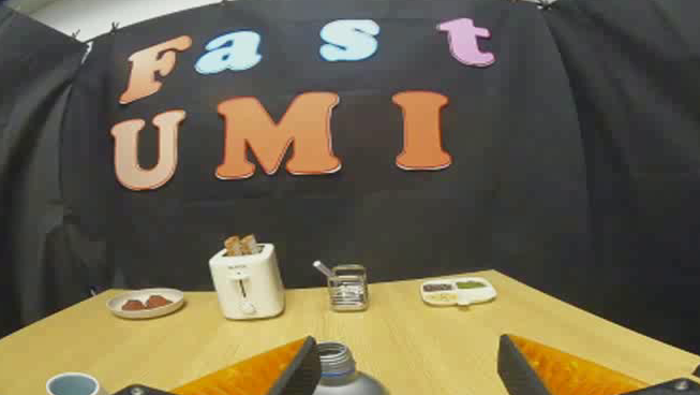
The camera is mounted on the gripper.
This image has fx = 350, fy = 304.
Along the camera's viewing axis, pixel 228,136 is 0.952 metres out.
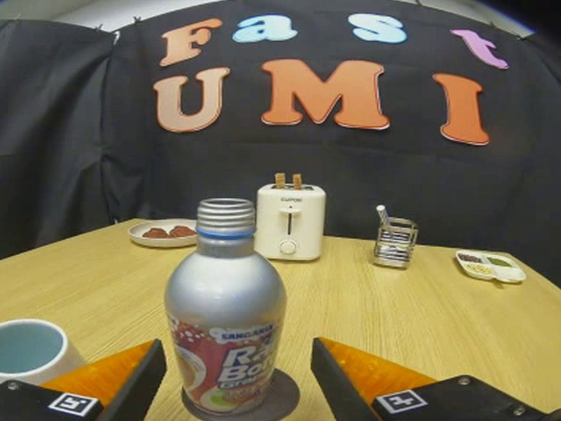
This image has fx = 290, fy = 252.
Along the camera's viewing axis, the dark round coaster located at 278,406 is 0.189 metres out.
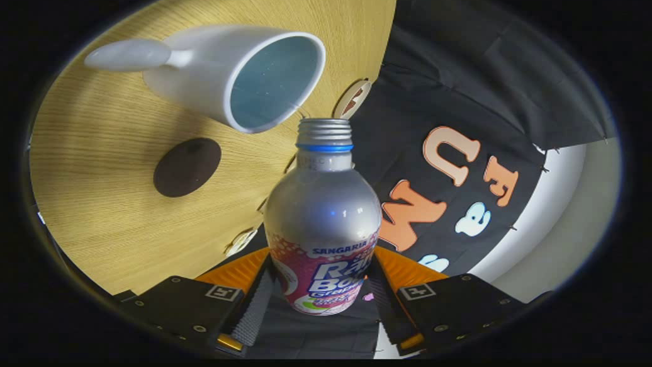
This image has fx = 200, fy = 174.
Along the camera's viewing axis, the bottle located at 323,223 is 0.093 metres out.
